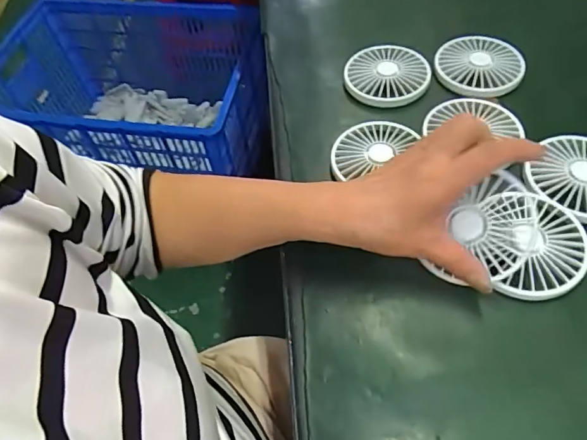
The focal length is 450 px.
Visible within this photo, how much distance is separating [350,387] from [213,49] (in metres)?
1.08

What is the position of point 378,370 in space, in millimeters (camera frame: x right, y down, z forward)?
(59, 104, 309)

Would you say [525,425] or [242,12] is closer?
[525,425]

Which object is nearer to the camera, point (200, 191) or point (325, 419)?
point (325, 419)

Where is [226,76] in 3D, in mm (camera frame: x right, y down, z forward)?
(-183, -394, 1225)

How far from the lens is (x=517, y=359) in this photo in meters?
0.31

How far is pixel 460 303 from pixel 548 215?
104mm

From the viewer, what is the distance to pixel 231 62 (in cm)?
118.4

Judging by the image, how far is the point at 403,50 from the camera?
1.572 ft

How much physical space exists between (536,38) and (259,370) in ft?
1.80

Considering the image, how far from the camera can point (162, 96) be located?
1356mm

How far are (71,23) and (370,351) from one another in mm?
1250

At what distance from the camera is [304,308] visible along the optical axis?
1.125 ft

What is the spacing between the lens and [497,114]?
0.42 m

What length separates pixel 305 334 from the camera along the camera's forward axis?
0.33 metres

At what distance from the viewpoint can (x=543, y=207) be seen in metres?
0.36

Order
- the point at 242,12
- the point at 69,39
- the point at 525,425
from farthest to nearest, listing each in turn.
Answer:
the point at 69,39 > the point at 242,12 > the point at 525,425

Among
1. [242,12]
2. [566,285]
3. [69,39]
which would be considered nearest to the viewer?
[566,285]

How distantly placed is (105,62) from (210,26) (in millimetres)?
348

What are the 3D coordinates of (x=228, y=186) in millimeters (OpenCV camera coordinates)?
(-53, -28, 364)

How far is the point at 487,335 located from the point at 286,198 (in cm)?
17.5

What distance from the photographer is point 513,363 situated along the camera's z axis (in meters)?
0.31

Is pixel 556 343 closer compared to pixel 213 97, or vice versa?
pixel 556 343
